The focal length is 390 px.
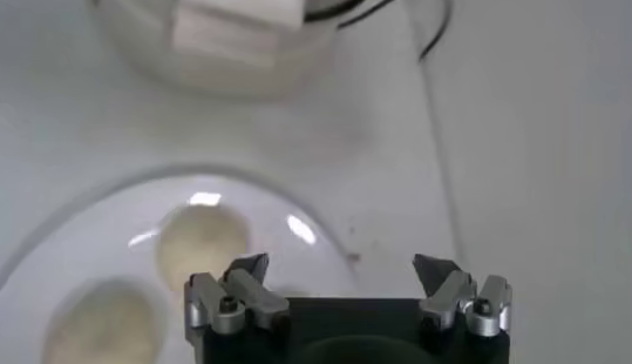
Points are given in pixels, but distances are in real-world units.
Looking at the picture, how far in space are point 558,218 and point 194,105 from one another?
39.0cm

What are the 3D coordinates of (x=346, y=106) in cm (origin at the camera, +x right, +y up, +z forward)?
(3.5, 8.8, 44.2)

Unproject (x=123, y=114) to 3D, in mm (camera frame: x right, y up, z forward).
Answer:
(-182, 64, 363)

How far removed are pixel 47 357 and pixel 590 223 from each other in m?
0.480

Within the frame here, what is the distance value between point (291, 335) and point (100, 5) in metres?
0.389

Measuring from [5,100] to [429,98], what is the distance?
442 millimetres

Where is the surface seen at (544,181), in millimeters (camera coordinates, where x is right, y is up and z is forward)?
(247, 1, 407)

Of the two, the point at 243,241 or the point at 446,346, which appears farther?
the point at 243,241

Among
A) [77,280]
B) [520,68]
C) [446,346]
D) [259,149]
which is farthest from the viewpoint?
[520,68]

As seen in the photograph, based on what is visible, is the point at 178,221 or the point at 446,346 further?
the point at 178,221

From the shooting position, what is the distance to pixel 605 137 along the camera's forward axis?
345 millimetres

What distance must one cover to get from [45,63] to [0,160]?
9.5 cm

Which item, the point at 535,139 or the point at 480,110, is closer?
the point at 535,139

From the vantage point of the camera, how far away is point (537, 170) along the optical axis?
41.6 centimetres

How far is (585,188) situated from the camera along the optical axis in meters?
0.361

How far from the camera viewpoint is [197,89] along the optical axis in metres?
0.391

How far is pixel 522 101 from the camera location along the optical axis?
1.444 feet

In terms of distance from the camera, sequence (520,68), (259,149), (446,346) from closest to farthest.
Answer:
1. (446,346)
2. (259,149)
3. (520,68)

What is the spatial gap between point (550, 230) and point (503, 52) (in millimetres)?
228

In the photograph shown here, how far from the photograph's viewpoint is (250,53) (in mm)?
406

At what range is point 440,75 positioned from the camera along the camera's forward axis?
0.496 metres

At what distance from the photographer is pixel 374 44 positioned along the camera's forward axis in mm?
474

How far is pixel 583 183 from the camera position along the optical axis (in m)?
0.364
